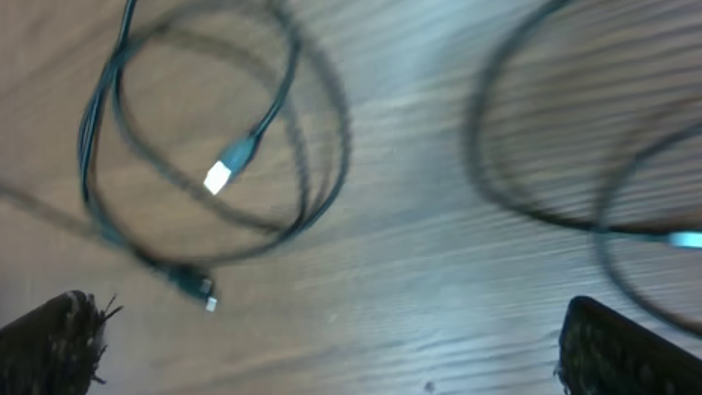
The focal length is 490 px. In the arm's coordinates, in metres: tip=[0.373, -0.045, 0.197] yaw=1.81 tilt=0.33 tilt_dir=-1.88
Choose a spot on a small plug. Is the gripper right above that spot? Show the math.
Small plug: pixel (237, 155)
Where the gripper would land: (440, 112)
Error right in the picture ≈ -0.132 m
Error up in the picture ≈ -0.040 m
Picture right, in the arm's axes = (cos(yaw), sin(yaw)) = (cos(1.81), sin(1.81)) = (-0.237, 0.972)
Picture up, in the arm's axes = (-sin(yaw), cos(yaw)) = (-0.972, -0.237)
Move = error right × picture right + error up × picture up = -0.132 × (-0.237, 0.972) + (-0.040) × (-0.972, -0.237) = (0.070, -0.119) m
Target = tip + move = (0.373, -0.045) + (0.070, -0.119) = (0.443, -0.164) m
Distance to move = √(0.070² + (-0.119)²) = 0.138 m
Lined up (within 0.02 m)? 0.138 ≥ 0.02, so no
